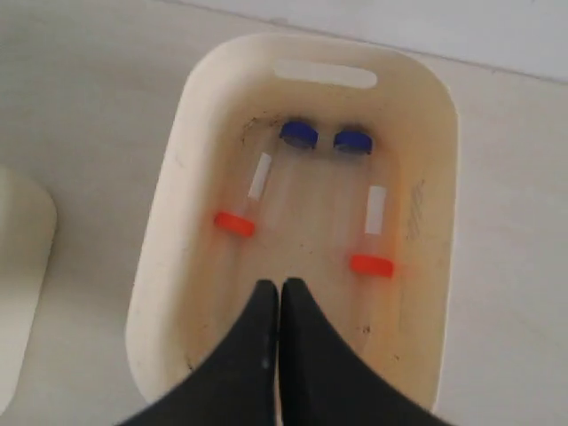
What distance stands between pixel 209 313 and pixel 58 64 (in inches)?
11.98

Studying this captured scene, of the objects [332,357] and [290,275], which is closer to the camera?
[332,357]

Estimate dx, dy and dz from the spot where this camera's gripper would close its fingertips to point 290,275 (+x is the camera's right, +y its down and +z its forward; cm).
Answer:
(0.8, 4.0, 27.1)

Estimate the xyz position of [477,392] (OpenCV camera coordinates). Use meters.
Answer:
(0.161, 0.164, 0.365)

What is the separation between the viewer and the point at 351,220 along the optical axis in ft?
1.304

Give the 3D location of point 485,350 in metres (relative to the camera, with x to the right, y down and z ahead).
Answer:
(0.171, 0.131, 0.372)

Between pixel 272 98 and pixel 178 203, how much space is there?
12.5cm

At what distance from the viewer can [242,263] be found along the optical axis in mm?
396

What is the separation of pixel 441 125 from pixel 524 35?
0.196 meters

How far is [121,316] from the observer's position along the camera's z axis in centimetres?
39.8

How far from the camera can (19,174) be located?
433mm

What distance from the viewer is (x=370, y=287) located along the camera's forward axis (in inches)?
15.02

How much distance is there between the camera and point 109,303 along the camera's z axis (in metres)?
0.401

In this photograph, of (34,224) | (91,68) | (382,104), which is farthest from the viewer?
(91,68)

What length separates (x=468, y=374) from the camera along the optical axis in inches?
14.50

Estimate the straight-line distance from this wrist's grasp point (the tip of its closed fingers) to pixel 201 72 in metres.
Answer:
0.211

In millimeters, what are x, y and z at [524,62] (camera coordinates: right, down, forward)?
(231, -126, 421)

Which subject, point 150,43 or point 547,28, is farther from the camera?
point 150,43

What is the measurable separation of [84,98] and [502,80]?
16.37 inches

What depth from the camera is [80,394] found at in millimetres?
386

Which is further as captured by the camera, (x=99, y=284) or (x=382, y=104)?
(x=99, y=284)

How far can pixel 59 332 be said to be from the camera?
0.398 meters

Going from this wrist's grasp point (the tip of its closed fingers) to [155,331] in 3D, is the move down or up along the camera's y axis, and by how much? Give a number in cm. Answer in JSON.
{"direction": "down", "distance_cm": 5.7}

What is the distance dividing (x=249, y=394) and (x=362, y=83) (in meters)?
0.284

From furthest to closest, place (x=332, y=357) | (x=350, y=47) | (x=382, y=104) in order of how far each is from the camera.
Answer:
(x=382, y=104)
(x=350, y=47)
(x=332, y=357)

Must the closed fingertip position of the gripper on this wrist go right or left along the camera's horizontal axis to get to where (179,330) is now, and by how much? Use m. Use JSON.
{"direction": "left", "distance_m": 0.077}

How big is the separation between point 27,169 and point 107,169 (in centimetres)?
7.9
